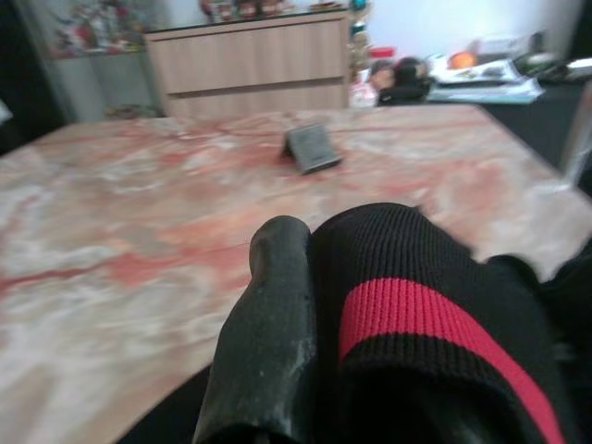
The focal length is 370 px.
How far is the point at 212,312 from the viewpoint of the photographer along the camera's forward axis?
0.872 feet

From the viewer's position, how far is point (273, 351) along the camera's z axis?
63 mm

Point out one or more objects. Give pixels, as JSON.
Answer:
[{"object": "striped knit cuff", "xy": [425, 324]}]

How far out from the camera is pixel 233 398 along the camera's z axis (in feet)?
0.20

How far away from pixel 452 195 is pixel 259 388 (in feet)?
1.23

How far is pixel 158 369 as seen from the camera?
0.743ft

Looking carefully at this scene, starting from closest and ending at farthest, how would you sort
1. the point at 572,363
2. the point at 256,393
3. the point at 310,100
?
the point at 256,393 → the point at 572,363 → the point at 310,100

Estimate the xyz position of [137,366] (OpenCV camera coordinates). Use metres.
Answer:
(-0.100, 0.088, 0.230)

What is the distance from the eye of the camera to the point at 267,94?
1082mm

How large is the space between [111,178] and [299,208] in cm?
29.4

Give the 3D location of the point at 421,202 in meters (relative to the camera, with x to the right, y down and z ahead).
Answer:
(0.125, -0.023, 0.383)

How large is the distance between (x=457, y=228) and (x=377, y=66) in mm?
1226

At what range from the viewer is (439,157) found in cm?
48.2

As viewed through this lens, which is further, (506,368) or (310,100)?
(310,100)

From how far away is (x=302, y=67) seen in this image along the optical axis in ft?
3.39

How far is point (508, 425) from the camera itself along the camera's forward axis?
5.9 centimetres

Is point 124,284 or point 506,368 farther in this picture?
point 124,284

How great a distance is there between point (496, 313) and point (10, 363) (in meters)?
0.29
